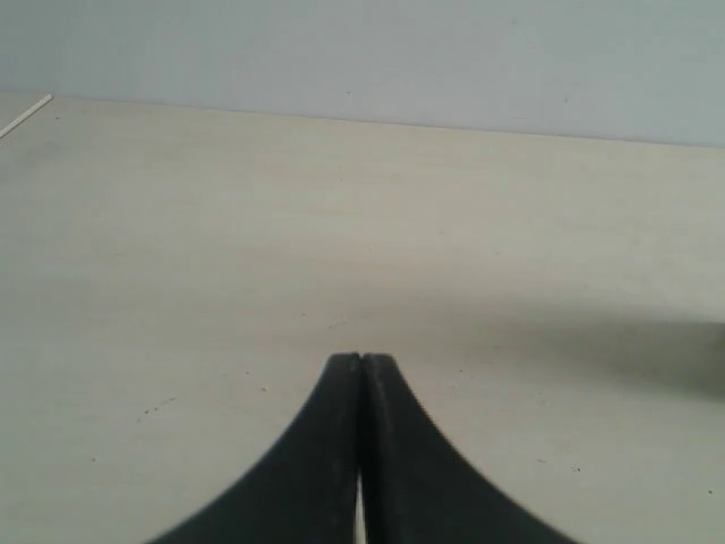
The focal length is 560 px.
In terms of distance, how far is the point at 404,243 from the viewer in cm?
46.5

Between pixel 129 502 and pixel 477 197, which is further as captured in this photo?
pixel 477 197

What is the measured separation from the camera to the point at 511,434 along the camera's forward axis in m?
0.319

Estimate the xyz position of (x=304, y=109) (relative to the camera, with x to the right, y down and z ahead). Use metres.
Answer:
(-0.066, -0.162, 0.661)

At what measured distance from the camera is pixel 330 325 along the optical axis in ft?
1.243

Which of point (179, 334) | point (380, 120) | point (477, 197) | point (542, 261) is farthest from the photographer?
point (380, 120)

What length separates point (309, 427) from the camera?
0.085 meters

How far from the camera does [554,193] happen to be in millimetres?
556

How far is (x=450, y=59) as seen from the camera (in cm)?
62.0

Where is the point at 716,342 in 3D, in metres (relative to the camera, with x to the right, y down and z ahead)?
(0.249, 0.067, 0.394)

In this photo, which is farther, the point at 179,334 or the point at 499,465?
the point at 179,334

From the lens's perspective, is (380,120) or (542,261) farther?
(380,120)

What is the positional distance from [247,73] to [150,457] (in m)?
0.460

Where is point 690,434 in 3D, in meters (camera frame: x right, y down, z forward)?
(0.193, 0.110, 0.329)

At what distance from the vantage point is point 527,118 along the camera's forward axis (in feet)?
2.165

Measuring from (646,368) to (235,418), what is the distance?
26.4 cm

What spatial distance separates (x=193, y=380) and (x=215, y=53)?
41.6 centimetres

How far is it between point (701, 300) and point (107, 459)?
42.3cm

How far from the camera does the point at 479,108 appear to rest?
0.654 m

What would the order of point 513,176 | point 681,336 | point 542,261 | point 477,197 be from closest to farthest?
point 681,336 < point 542,261 < point 477,197 < point 513,176

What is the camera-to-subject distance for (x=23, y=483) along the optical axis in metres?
0.276

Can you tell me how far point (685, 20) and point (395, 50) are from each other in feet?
0.990

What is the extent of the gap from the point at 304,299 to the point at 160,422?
0.128 m
